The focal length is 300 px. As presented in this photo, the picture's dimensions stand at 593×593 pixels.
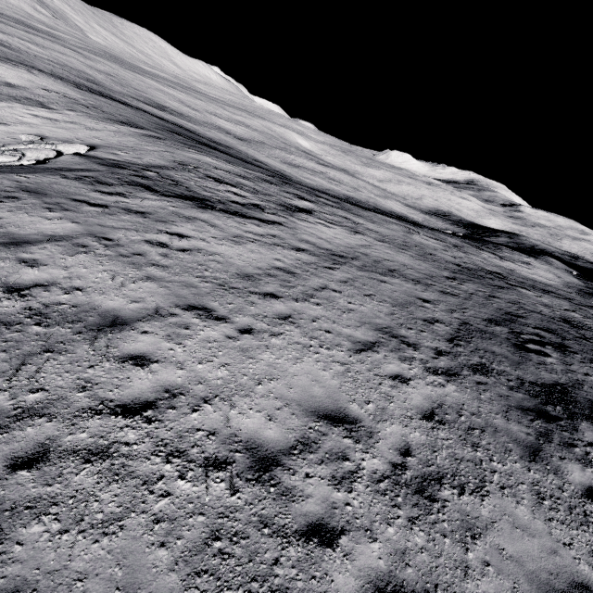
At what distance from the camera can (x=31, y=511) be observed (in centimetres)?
340

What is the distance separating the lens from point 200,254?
9555 millimetres

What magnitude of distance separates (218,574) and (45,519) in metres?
2.07

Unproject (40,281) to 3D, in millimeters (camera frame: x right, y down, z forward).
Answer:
(-5684, -339, 6578)

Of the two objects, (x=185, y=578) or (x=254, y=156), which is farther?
(x=254, y=156)

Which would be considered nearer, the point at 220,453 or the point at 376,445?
the point at 220,453

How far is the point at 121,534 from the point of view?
137 inches

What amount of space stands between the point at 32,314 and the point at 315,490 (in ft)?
20.3

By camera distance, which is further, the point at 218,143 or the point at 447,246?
the point at 218,143

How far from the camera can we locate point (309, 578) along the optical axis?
3.62 meters

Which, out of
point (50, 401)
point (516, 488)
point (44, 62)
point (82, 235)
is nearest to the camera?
point (50, 401)

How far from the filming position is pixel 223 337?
6605 millimetres

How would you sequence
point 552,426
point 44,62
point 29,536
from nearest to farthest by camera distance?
1. point 29,536
2. point 552,426
3. point 44,62

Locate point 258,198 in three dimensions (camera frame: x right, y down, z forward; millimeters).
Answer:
(-2255, -5733, 17391)

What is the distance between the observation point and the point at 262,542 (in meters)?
3.79

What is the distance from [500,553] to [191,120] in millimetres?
74396

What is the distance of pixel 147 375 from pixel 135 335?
41.7 inches

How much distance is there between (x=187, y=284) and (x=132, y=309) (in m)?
1.61

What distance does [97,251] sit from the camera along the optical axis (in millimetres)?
7953

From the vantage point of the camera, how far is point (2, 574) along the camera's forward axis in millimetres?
2953

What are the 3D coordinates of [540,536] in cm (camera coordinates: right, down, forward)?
(402, 395, 489)

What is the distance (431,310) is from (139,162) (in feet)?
56.2

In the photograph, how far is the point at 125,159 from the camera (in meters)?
16.6
